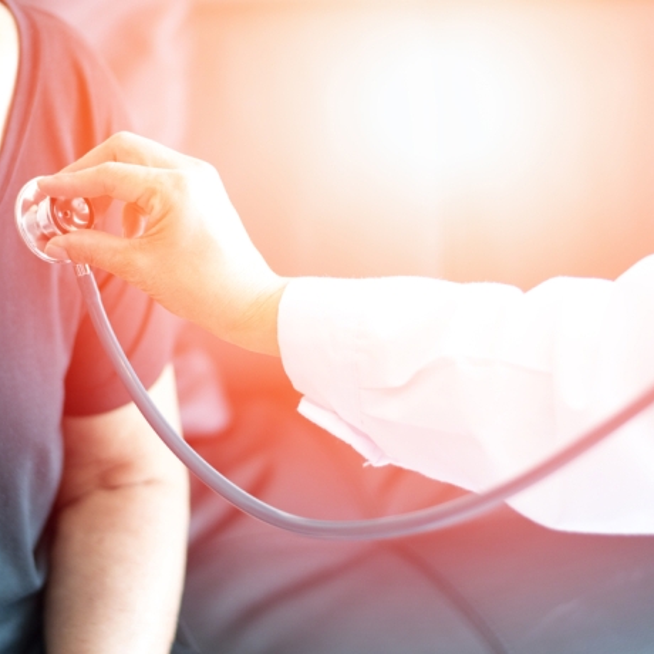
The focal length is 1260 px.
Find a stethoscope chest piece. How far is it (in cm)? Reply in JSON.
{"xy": [49, 218], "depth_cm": 70.6}
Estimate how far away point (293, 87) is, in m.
1.054
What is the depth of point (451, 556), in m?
0.976
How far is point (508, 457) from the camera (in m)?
0.723
